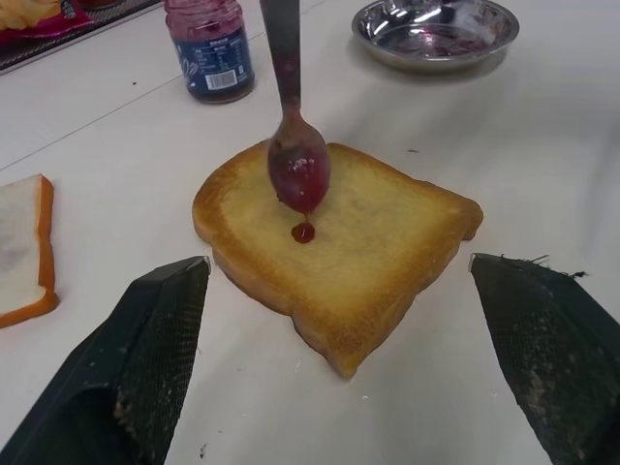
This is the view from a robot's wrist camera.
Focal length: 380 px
What's the distance to the spoon located at column 294, row 146 from the camera position in mm?
Answer: 160 mm
How far away does the bread slice located at column 368, row 242 sit from the point where this was shot in mm?
Answer: 187 mm
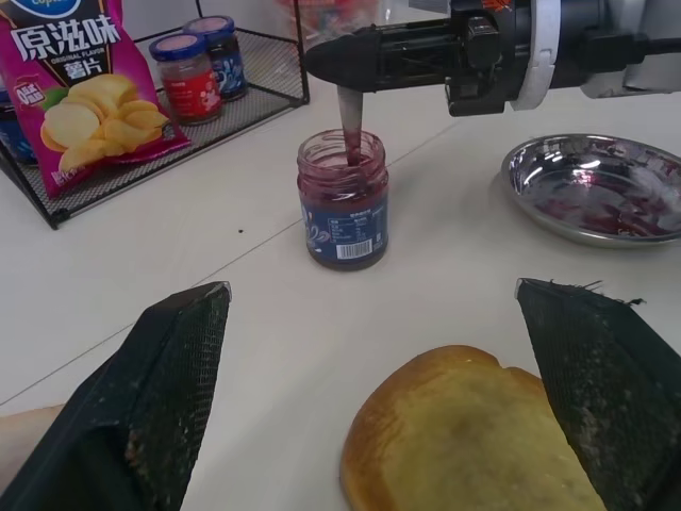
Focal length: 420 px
What's the distance to the point at column 73, row 343 from the camera position in mm?
Answer: 263 mm
How far away does the jam located at column 344, row 204 sit from the point where this was shot in mm?
Answer: 252 mm
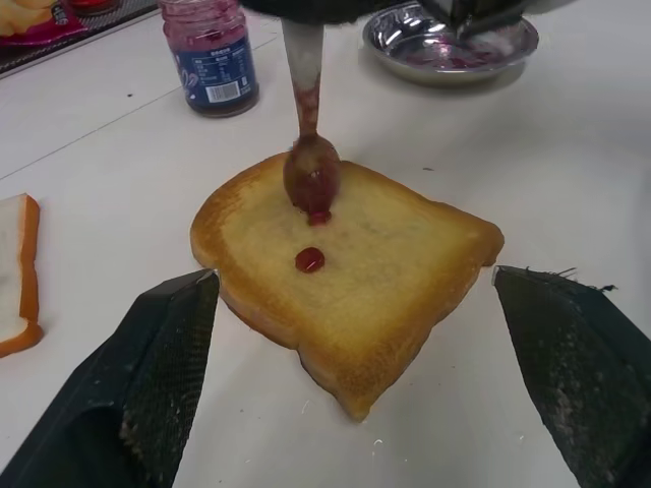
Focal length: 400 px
What's the distance to the point at column 143, row 348 from the camera position in mm?
Answer: 64 mm
How far away does the point at column 248, row 427 sit from the point where this was shot in mm?
Answer: 163 mm
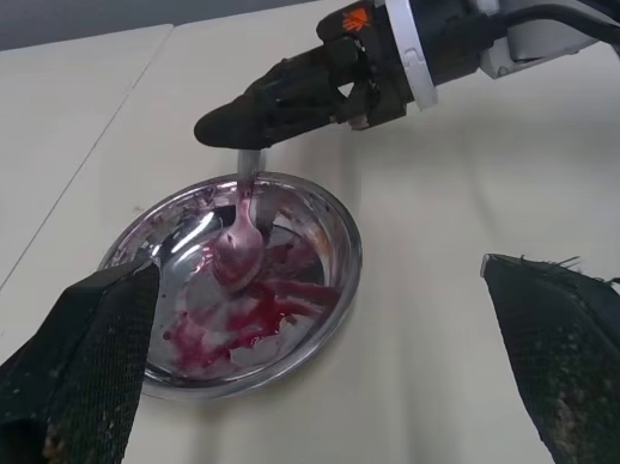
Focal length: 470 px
What's the distance to the spoon located at column 239, row 249 from the camera position in mm?
Answer: 259 mm
How far away does the point at column 171, row 303 sit from the point where this was shot in mm?
Answer: 246 mm
